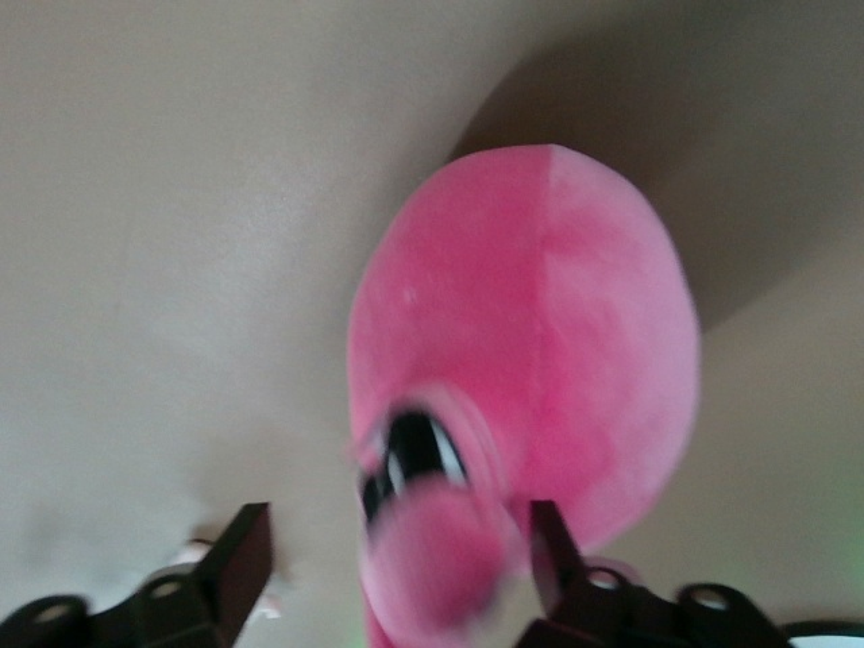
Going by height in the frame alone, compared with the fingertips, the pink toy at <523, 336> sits higher.
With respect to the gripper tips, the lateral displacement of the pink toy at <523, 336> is 0.038 meters right.
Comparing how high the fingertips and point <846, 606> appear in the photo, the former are higher.
